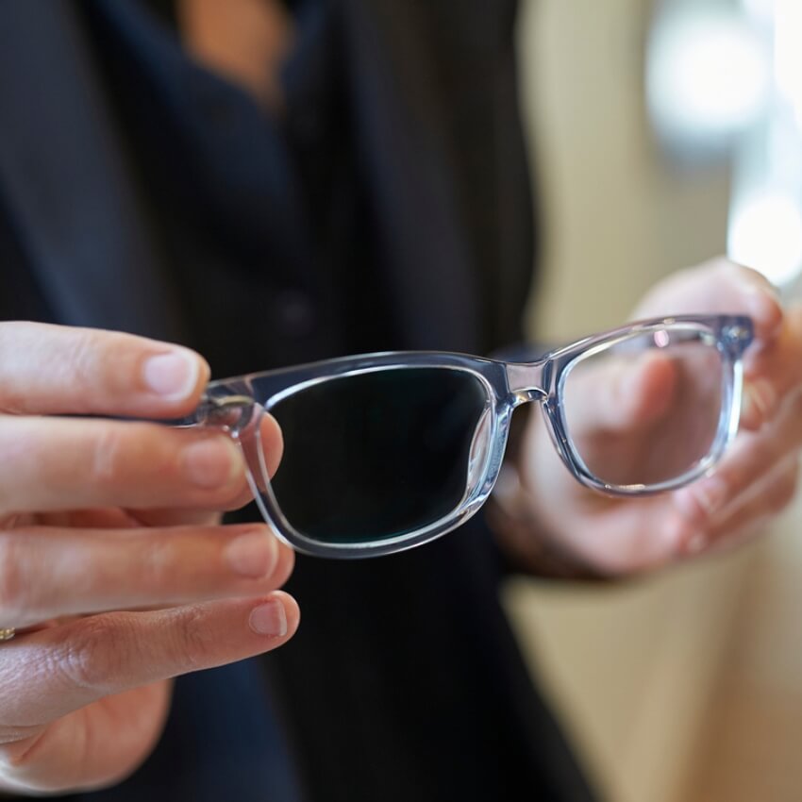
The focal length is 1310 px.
1. gripper aperture needed for the eyeglass left lens seen at [377, 452] (m)? No need to be exact.
0.05
2. What would the clear plastic eyeglass frame seen at [502, 400] measure tip to tip (m)? No need to be exact.
0.13
